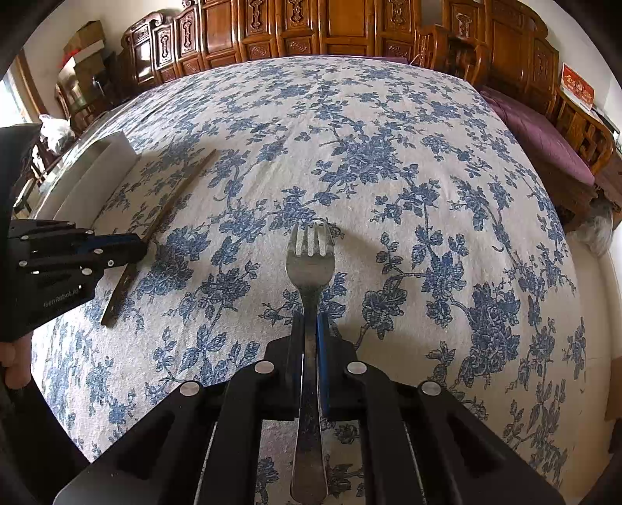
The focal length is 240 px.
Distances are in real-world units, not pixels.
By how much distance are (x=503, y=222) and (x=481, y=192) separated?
3.6 centimetres

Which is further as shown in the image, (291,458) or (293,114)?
(293,114)

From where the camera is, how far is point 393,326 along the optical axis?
12.5cm

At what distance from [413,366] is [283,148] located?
8.41 inches

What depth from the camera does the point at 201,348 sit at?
12.7cm

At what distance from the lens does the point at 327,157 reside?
0.661ft

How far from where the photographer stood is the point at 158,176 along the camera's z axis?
221mm

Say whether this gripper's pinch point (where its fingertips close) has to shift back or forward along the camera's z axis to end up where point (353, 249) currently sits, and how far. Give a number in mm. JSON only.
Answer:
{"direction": "forward", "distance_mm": 22}

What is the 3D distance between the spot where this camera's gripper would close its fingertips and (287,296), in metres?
0.024

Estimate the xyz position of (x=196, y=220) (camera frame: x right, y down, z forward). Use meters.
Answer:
(-0.092, -0.034, 0.177)

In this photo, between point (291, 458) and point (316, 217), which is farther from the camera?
point (316, 217)

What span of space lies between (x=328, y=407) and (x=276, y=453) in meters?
0.066

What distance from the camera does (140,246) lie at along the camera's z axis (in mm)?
158

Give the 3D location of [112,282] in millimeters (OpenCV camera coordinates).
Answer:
(-172, 18, 156)

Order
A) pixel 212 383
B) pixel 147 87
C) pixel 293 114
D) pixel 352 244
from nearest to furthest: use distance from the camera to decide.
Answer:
pixel 212 383
pixel 352 244
pixel 293 114
pixel 147 87

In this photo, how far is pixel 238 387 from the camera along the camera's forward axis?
0.068m

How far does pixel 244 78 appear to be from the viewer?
14.88 inches

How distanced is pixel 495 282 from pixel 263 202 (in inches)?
7.19

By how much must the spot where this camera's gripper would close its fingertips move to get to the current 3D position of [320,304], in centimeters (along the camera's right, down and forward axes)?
(0.5, -1.2, 0.6)

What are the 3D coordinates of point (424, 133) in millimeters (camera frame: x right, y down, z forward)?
(129, -145, 218)

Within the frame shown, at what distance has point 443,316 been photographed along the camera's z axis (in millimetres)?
124

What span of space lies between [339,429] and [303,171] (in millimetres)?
189

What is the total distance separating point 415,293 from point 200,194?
191 mm

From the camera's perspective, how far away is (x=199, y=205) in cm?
18.6

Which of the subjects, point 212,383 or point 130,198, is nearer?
point 212,383

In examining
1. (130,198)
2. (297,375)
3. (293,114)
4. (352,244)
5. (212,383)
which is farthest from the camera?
(293,114)

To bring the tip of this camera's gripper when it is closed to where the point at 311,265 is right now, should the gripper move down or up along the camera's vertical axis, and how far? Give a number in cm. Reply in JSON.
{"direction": "up", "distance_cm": 3.5}
